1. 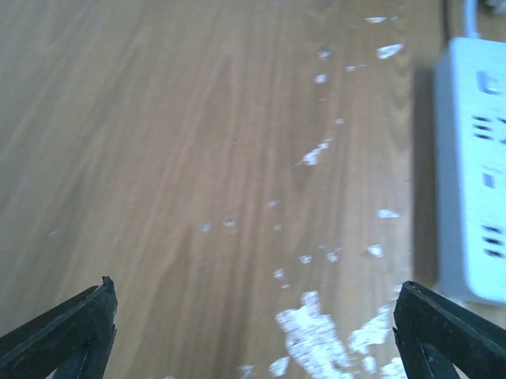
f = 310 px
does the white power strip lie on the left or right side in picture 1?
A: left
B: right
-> B
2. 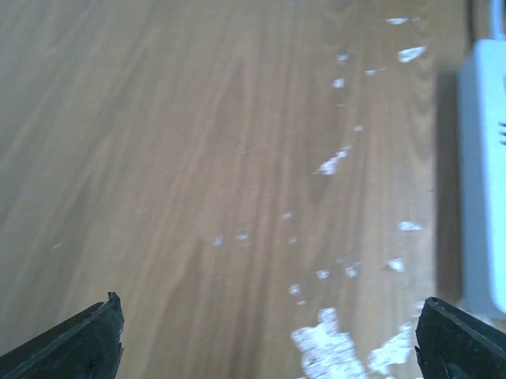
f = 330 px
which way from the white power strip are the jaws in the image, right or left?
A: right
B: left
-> B
